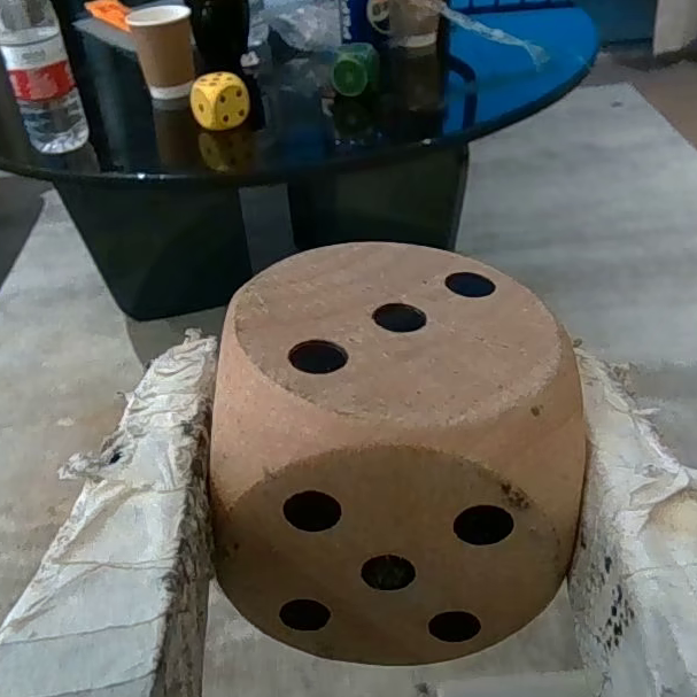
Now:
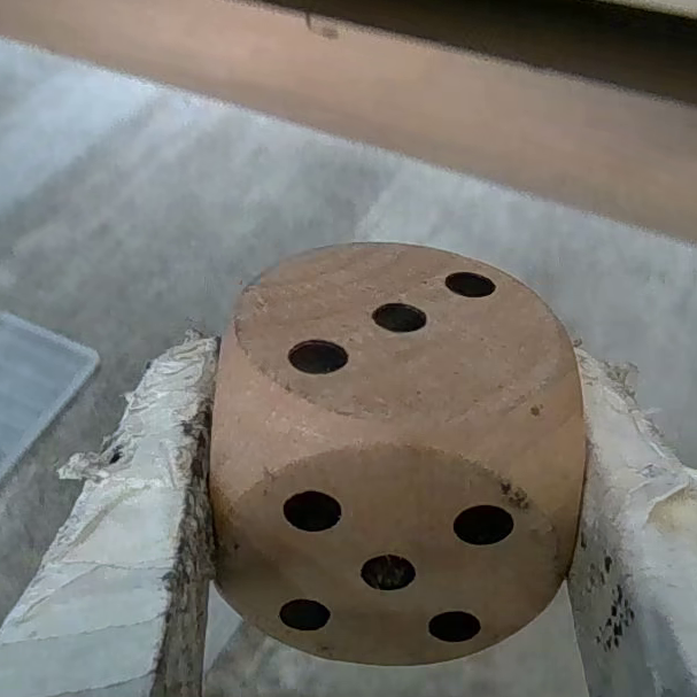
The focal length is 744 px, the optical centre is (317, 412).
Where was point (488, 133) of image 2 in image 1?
[665, 263]
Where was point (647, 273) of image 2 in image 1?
out of view
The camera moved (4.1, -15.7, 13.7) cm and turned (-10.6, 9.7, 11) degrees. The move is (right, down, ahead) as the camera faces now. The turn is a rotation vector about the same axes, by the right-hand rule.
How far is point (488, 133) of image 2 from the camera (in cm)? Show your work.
Match in image 1: (665, 263)
Lens distortion: small
Corrected for the turn = (665, 263) rotated by (10.6, -9.7, -11) degrees = (491, 73)
Shift in y = 73 - 133 = -60 px
Pixels from centre = 73 - 412 = -339 px
Depth = (focal length · move down - pixels from centre · move ahead) / shift = (744 · (-15.7) - (-339) · 13.7) / (-60) = (-11680.8 - (-4644.3)) / (-60) = -7036.5 / (-60) = 117.3 cm
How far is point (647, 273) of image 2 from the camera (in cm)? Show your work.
Match in image 1: out of view, so can't triangulate
Estimated depth ≈ 98.4 cm
